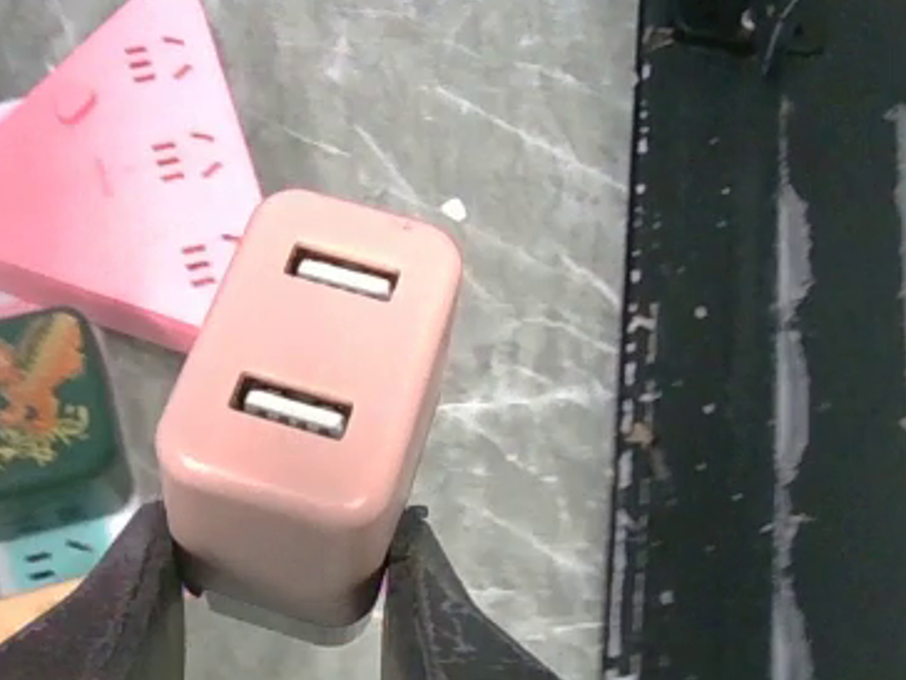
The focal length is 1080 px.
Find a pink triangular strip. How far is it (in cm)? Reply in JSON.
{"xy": [95, 207], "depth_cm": 37.4}
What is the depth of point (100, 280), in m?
0.365
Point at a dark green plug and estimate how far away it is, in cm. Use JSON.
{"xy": [16, 427], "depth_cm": 31.9}
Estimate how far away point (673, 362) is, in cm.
43.3
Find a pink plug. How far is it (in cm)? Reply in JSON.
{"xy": [309, 407], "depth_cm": 11.4}
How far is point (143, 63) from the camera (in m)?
0.394
